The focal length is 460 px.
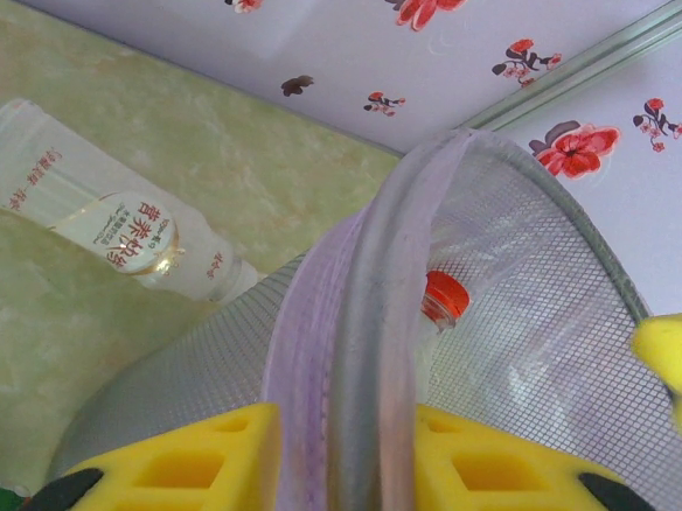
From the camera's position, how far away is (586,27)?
1.903 ft

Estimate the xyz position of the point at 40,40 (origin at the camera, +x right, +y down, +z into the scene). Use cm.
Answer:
(-24.0, -17.2, 35.6)

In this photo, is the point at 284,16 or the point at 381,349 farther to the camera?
the point at 284,16

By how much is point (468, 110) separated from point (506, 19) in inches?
6.94

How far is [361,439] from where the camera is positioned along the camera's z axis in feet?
0.25

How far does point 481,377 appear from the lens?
290 millimetres

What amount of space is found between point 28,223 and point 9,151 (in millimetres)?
67

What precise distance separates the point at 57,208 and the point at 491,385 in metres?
0.29

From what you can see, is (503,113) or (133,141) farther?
(503,113)

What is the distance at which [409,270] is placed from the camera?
0.10m

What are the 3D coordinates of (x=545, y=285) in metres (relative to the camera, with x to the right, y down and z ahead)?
(0.120, 0.018, 0.271)

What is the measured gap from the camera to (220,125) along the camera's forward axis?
46.9 cm

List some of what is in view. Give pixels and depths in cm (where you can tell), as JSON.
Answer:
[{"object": "red bottle cap", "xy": [444, 296], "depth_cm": 25.8}, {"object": "white-labelled clear bottle", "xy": [122, 231]}, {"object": "bin", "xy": [519, 265], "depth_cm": 26.7}]

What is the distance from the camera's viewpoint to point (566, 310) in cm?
27.7

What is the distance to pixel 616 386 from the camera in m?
0.27

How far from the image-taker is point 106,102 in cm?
38.1

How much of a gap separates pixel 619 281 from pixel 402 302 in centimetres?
23.0

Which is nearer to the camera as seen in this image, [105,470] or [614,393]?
[105,470]
